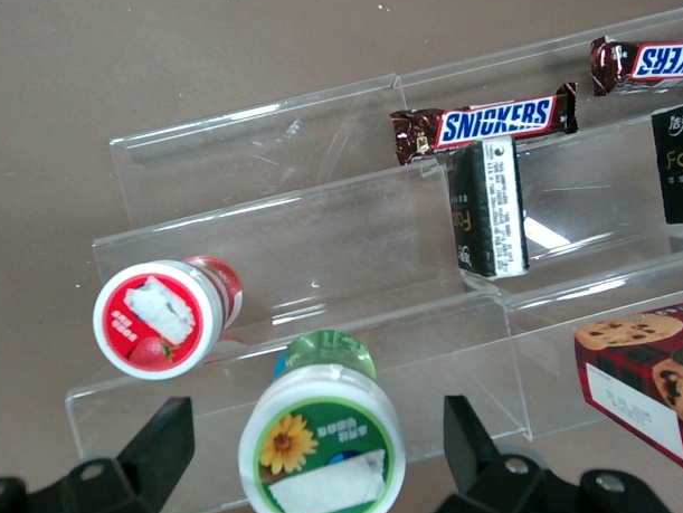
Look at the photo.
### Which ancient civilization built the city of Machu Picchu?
The Inca civilization built Machu Picchu.

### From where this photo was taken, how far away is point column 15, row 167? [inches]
14.1in.

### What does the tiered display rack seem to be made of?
It seems to be made of clear plastic.

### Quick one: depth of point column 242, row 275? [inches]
14.4in.

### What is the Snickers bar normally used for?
Eating as a snack

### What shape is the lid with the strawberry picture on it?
The lid is round.

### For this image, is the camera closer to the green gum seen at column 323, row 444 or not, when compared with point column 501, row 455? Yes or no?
No.

